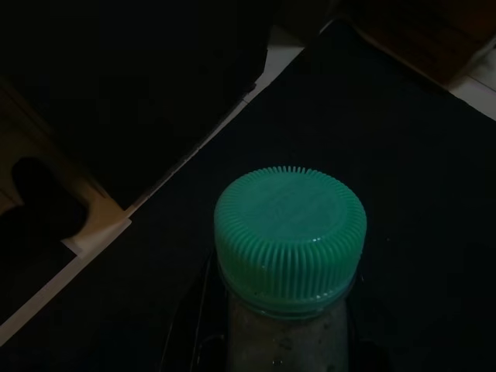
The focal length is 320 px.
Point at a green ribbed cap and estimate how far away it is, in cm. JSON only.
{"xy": [291, 224], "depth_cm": 6.5}
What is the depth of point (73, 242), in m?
0.554
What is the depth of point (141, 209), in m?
0.581
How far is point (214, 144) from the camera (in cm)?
63.8
